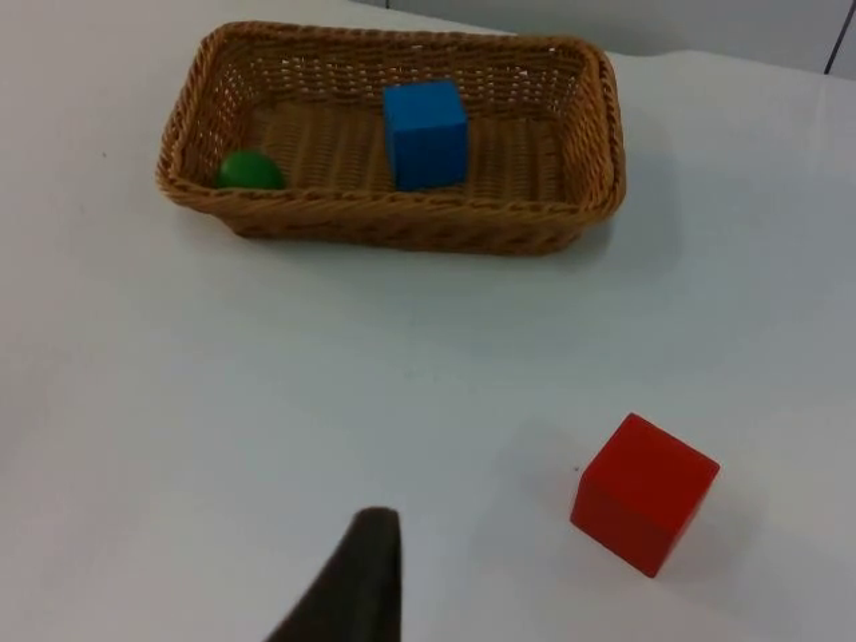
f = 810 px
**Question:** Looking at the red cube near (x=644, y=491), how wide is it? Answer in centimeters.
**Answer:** 5.0cm, roughly.

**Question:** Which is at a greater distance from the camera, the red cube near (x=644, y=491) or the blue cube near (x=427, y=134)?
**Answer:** Looks like the blue cube.

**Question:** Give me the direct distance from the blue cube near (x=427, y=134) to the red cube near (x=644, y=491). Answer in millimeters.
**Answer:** Around 274mm.

